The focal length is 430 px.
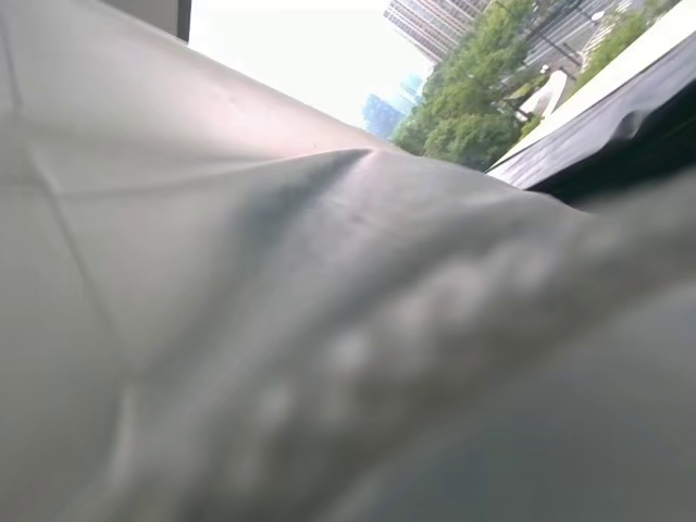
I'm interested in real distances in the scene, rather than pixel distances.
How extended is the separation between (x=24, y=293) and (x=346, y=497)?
0.123m

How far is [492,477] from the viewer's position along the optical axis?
0.096 m

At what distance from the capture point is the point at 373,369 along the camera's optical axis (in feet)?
0.409

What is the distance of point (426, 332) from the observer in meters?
0.133

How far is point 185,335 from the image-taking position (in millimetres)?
144

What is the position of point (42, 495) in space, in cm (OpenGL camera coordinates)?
(-9.3, -7.3, -13.2)

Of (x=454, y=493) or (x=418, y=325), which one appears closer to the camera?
(x=454, y=493)

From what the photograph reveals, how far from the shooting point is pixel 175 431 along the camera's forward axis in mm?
126

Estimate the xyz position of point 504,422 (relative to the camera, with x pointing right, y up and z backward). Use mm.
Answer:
(39, -39, -104)

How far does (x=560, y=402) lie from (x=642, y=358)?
1.00 inches

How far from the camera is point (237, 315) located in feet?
0.474

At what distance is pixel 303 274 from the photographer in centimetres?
15.0

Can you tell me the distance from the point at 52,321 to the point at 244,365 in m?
0.064

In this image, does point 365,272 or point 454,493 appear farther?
point 365,272

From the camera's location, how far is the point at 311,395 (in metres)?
0.121

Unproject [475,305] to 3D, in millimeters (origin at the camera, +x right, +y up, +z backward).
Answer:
(47, -15, -150)

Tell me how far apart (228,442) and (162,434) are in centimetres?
2.3

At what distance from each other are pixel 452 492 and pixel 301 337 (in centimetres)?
6.0

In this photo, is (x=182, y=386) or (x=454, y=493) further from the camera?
(x=182, y=386)

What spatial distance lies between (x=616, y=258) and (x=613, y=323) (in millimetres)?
32

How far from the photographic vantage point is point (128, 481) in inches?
4.81
